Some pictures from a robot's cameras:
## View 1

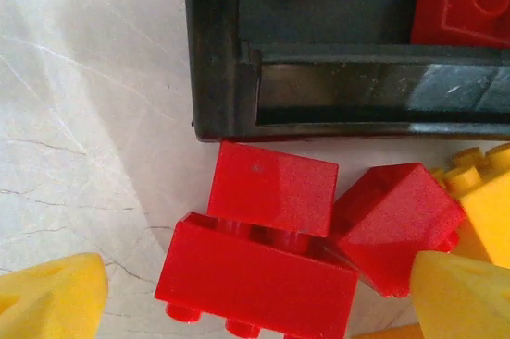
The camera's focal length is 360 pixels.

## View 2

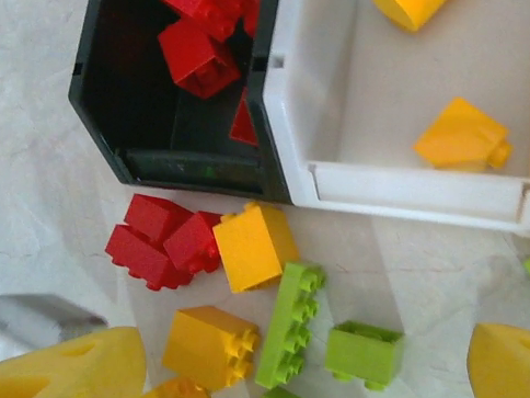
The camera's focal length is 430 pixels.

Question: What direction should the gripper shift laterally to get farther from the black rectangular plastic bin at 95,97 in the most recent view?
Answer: right

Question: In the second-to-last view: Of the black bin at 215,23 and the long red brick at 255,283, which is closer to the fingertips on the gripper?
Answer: the long red brick

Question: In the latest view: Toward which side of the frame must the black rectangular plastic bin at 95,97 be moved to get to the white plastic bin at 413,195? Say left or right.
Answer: right

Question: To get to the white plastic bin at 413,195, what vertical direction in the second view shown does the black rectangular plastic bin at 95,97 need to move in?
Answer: down

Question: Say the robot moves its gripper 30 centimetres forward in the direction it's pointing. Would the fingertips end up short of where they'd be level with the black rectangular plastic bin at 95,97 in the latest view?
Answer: no

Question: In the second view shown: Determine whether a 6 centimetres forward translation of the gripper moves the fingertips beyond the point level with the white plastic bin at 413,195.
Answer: no

